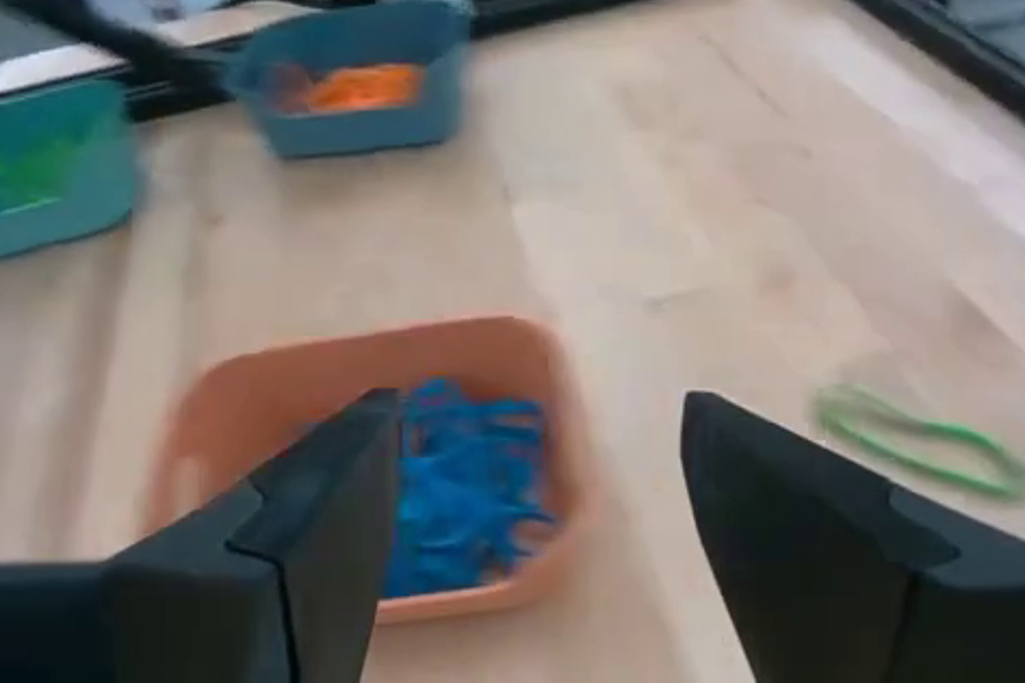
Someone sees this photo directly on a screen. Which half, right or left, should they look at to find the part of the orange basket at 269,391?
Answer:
left
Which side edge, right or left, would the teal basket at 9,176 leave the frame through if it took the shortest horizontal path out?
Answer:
left
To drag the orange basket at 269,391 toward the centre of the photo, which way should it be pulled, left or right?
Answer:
right
